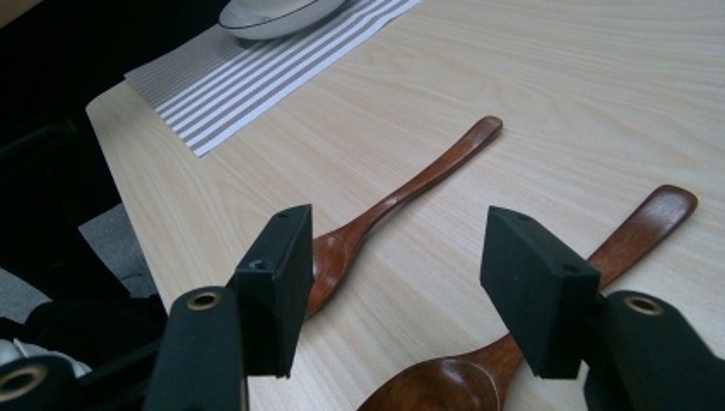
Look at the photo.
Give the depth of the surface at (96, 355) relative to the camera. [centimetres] 29.5 centimetres.
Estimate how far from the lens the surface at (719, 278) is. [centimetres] 13.9 centimetres.
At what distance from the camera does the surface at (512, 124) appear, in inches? 8.9 inches.
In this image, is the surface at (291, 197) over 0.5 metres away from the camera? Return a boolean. False
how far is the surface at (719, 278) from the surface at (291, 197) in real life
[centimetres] 21.1 centimetres.
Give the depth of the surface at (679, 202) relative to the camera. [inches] 6.1 inches.
